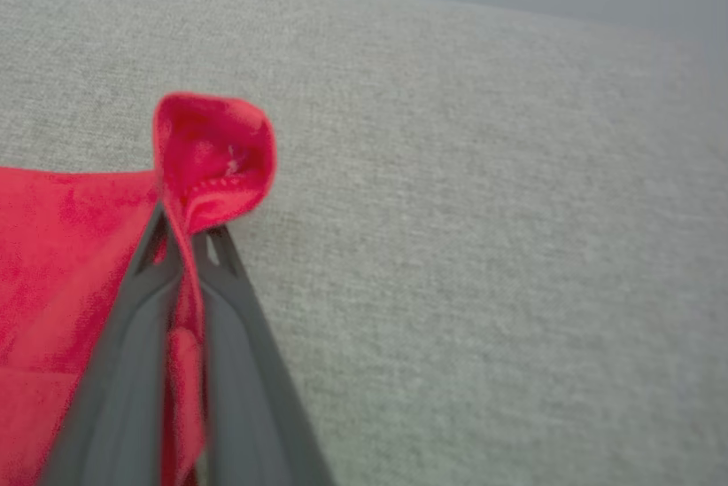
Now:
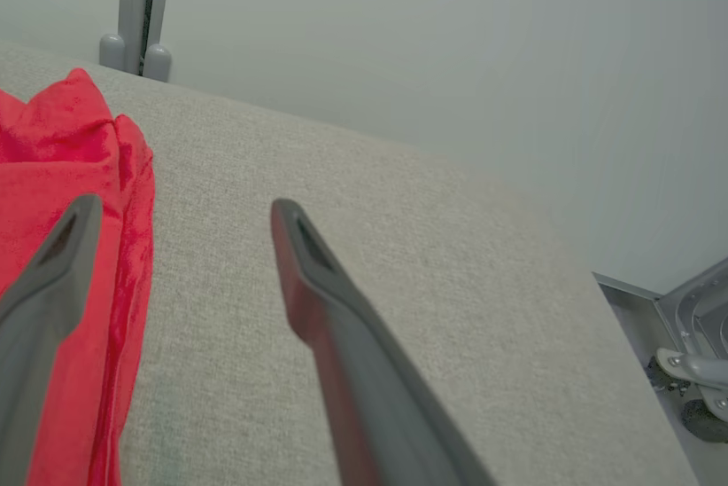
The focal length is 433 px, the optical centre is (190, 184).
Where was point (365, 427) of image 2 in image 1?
on the gripper
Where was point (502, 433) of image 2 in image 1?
out of view
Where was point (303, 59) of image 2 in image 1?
out of view
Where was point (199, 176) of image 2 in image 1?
[522, 153]
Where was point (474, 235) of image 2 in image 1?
out of view
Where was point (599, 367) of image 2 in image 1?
out of view
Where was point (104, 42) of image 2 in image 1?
out of view
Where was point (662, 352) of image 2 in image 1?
out of view
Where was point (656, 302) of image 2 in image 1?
out of view
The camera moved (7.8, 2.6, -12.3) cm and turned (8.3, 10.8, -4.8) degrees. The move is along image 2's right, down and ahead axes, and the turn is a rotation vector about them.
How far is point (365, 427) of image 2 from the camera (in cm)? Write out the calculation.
Match in image 1: it moves with the camera, so can't triangulate
Estimated depth ~ 6.2 cm
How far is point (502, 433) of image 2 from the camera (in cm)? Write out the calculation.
Match in image 1: out of view, so can't triangulate
Estimated depth ~ 20.4 cm
